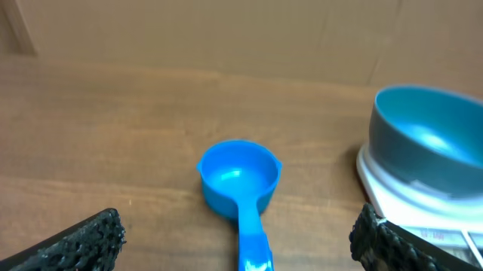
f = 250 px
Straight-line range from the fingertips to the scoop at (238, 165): 211 millimeters.
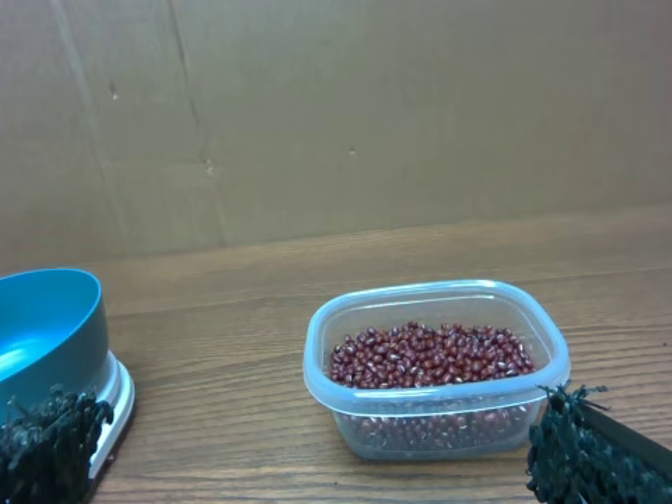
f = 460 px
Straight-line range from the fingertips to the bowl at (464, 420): 188 millimeters.
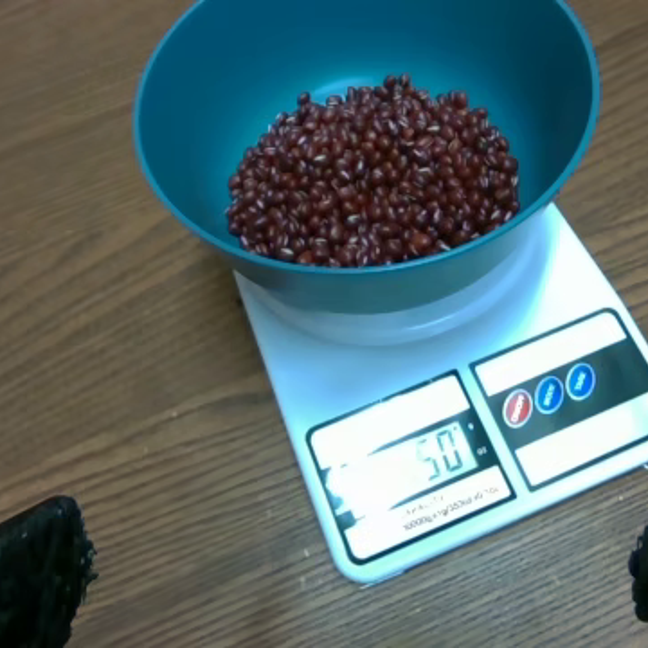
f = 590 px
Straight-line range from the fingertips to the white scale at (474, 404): 148 millimeters.
